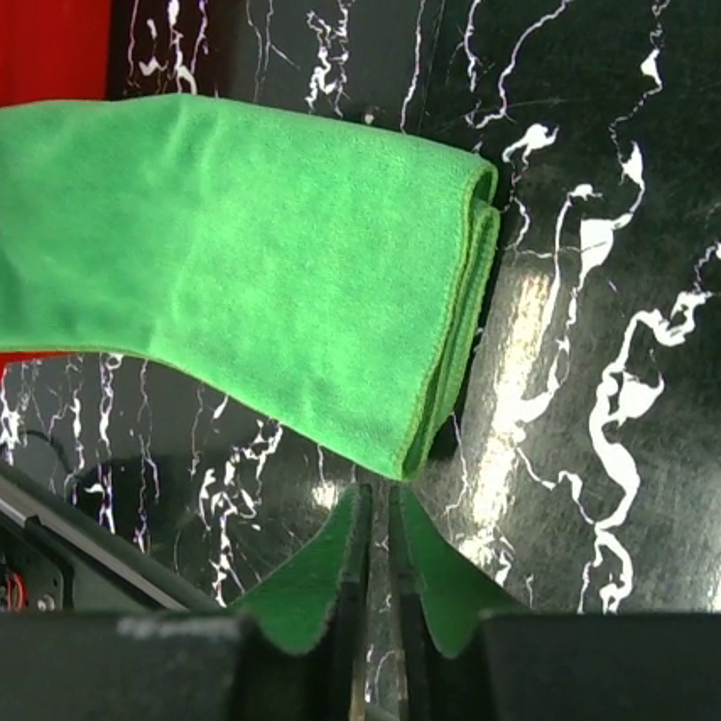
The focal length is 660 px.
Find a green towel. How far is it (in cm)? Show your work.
Location: (291, 257)
Endpoints: (165, 364), (241, 103)
Apparent span = √((241 - 165)² + (364 - 103)²) = 272 px
Actual span ≈ 14.5 cm
Distance = focal length × actual span / apparent span = 660 × 14.5 / 272 = 35.2 cm
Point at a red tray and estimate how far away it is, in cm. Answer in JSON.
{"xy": [44, 49], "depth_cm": 35.4}
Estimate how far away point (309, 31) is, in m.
0.31
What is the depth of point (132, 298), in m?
0.38
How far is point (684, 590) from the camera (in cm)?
25.4
